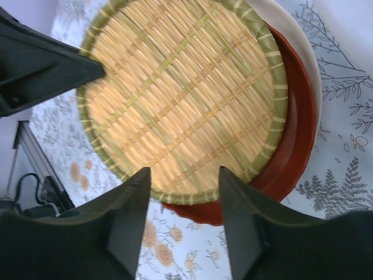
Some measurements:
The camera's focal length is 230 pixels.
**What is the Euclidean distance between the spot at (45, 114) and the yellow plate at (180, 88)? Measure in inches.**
18.9

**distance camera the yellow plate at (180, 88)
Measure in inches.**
7.4

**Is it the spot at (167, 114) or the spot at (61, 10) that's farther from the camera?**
spot at (61, 10)

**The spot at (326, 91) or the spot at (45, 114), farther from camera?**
spot at (45, 114)

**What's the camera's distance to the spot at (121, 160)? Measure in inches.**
8.5

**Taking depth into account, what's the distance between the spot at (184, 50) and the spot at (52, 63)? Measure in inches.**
4.2

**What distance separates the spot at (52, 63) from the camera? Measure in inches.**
7.1

